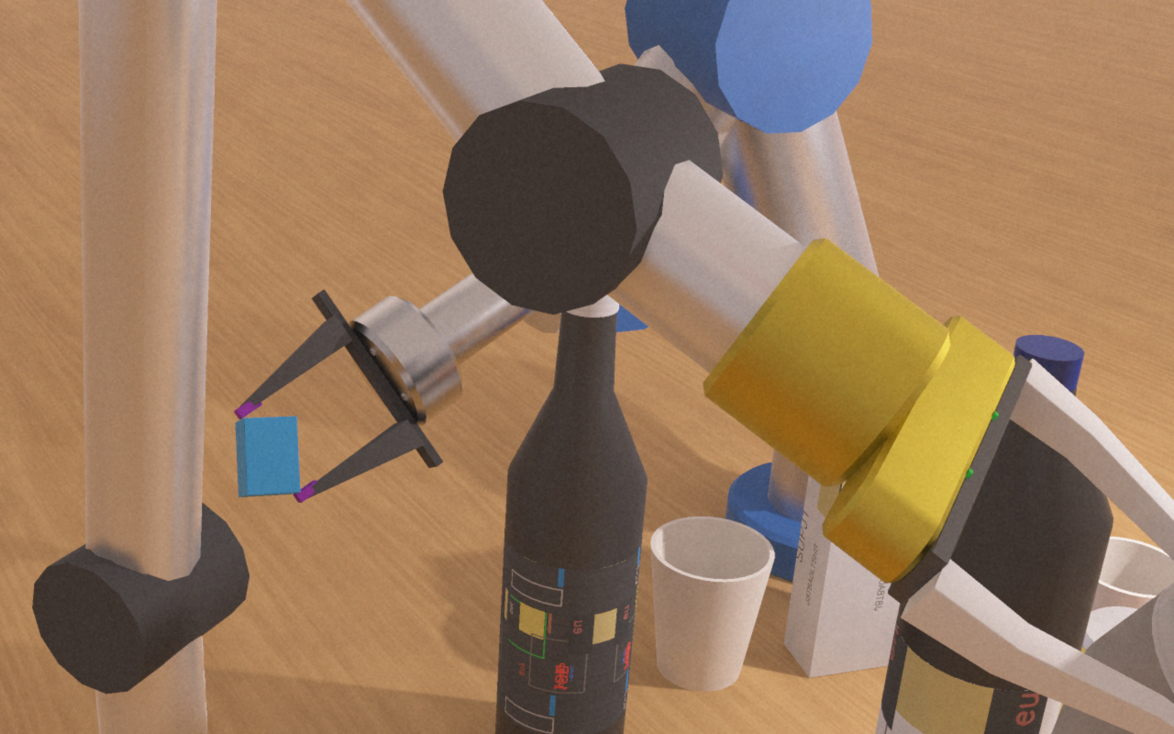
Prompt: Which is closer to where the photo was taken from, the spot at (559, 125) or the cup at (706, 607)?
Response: spot at (559, 125)

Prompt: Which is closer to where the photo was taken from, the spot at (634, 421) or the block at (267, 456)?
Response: block at (267, 456)

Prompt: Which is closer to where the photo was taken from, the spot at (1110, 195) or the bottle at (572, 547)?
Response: bottle at (572, 547)

